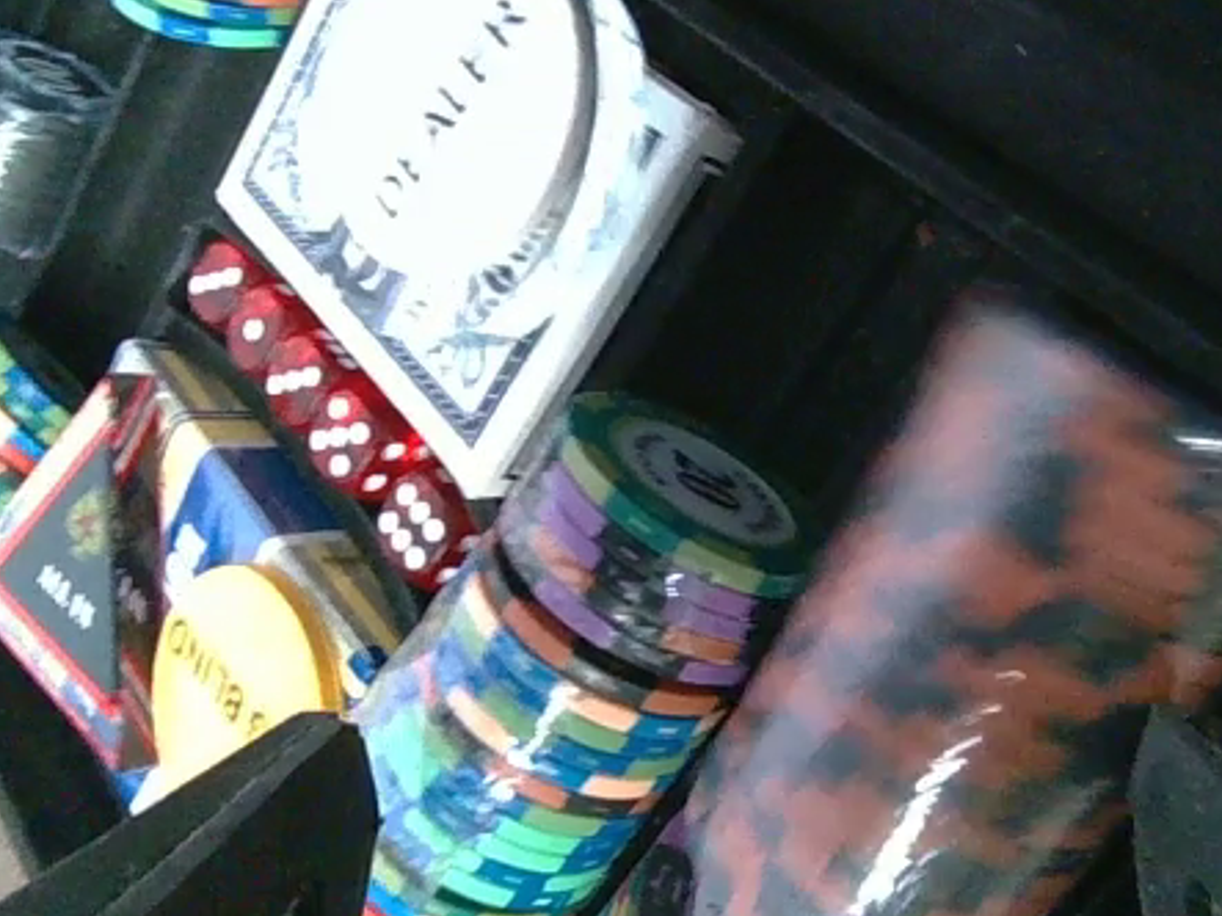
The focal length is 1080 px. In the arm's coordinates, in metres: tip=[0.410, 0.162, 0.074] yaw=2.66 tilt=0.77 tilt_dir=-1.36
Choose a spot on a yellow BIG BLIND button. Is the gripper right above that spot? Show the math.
Yellow BIG BLIND button: at (246, 658)
Where the gripper would land: (835, 752)
Offset right in the picture ≈ -0.109 m
Offset up in the picture ≈ 0.002 m
Picture right, in the arm's axes = (cos(yaw), sin(yaw)) = (cos(2.66), sin(2.66)) = (-0.886, 0.463)
Picture up, in the arm's axes = (-sin(yaw), cos(yaw)) = (-0.463, -0.886)
Move = offset right × picture right + offset up × picture up = -0.109 × (-0.886, 0.463) + 0.002 × (-0.463, -0.886) = (0.096, -0.052) m
New position = tip + move = (0.410, 0.162) + (0.096, -0.052) = (0.506, 0.110) m
Distance to move = √(0.096² + (-0.052)²) = 0.109 m
Lined up (within 0.02 m)? 0.109 ≥ 0.02, so no
